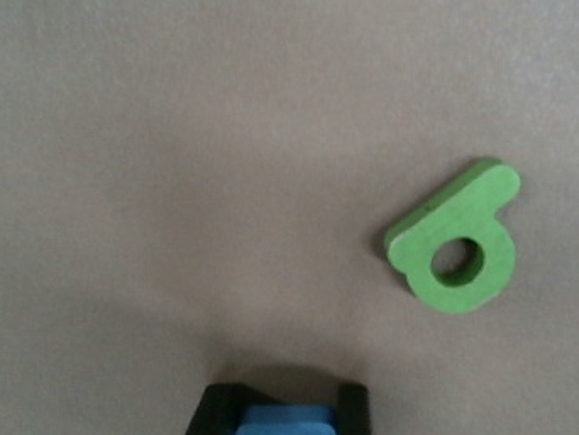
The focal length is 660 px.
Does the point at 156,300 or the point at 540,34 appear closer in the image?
the point at 540,34

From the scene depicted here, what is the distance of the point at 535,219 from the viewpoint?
0.142m

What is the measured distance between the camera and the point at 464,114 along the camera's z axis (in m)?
0.137

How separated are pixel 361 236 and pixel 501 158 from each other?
0.115 feet

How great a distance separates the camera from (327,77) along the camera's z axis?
13.8 centimetres

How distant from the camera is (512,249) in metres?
0.136

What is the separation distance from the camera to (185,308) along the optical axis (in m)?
0.153

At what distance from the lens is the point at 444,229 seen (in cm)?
13.6

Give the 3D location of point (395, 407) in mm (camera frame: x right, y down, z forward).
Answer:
(25, 45, 156)

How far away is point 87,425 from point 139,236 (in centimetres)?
5.1

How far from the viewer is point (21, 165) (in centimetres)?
14.7

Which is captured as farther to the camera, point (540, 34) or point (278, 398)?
point (278, 398)

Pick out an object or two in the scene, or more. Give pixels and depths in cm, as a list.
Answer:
- green letter (456,241): 14.3 cm

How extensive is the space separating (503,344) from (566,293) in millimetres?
18

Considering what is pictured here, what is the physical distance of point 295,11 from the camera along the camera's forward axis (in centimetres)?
13.5

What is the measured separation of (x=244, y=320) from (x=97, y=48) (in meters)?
0.068

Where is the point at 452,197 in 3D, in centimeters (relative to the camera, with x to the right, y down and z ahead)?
(3.4, -0.4, 13.4)
